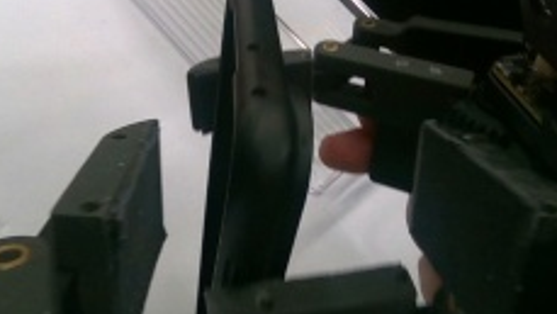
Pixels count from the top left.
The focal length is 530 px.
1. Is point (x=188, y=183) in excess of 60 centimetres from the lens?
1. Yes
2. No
2
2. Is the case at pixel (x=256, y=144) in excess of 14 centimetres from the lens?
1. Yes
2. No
2
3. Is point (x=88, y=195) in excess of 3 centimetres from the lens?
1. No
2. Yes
2
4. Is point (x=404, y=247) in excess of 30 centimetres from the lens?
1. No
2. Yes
2
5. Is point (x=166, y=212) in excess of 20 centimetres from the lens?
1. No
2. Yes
2
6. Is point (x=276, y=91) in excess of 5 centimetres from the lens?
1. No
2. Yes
2
